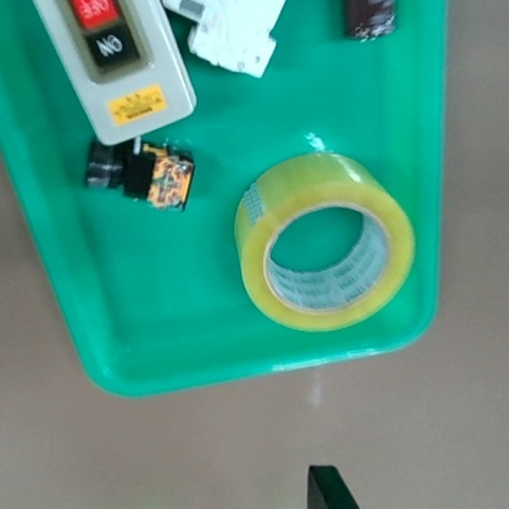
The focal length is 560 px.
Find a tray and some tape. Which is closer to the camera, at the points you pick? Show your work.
Tray: at (163, 318), depth: about 43.3 cm
Tape: at (338, 296), depth: about 38.5 cm
Comparison: 38.5 < 43.3
Closer: tape
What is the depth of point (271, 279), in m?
0.371
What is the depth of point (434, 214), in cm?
37.3
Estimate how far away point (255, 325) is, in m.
0.438
